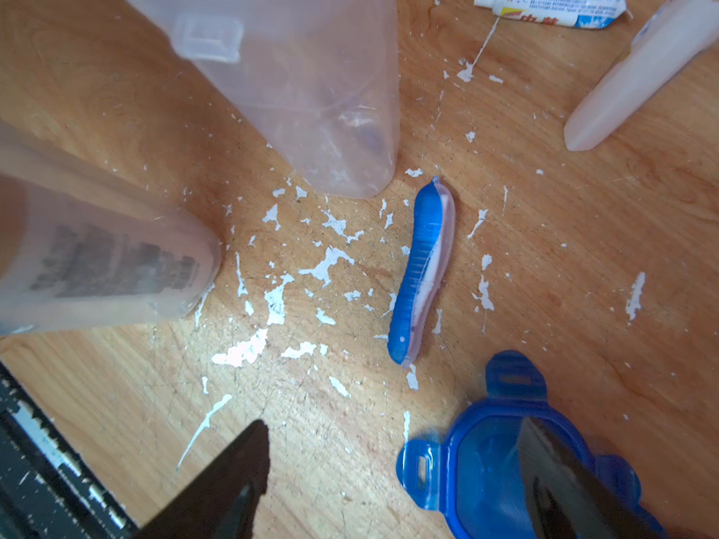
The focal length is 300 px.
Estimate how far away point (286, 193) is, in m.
0.207
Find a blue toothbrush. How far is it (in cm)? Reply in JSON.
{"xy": [421, 270], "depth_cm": 17.8}
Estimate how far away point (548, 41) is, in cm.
21.1
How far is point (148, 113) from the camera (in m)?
0.222
